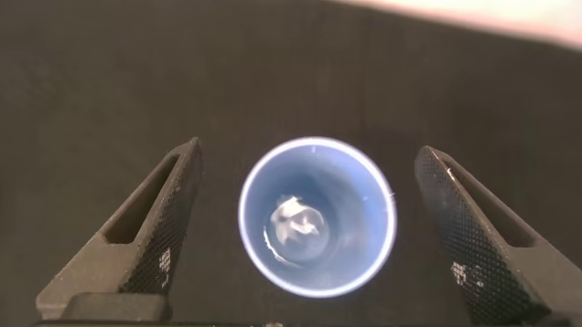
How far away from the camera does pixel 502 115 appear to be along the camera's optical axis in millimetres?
300

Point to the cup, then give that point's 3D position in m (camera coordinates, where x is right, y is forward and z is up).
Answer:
[317, 218], at (0.022, 0.242, -0.045)

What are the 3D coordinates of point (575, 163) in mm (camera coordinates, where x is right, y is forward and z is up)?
(275, 288, 0)

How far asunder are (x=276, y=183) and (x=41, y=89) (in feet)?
0.816

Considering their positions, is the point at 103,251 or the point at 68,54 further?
the point at 68,54

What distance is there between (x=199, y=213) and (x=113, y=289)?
18.5 cm

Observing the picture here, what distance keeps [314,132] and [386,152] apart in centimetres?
6.9

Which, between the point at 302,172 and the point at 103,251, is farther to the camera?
the point at 302,172

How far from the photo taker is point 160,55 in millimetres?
293

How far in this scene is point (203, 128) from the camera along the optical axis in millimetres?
271

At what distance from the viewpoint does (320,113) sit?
285 millimetres

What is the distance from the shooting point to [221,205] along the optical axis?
250mm

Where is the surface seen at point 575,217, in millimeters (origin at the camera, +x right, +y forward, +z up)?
(258, 269, -49)

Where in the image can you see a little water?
(295,223)

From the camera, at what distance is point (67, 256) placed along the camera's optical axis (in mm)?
227

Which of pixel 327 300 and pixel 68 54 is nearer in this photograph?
pixel 327 300

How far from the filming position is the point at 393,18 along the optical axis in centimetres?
33.1

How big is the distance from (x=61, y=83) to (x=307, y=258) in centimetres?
27.7

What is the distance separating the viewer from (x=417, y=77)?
0.307 meters
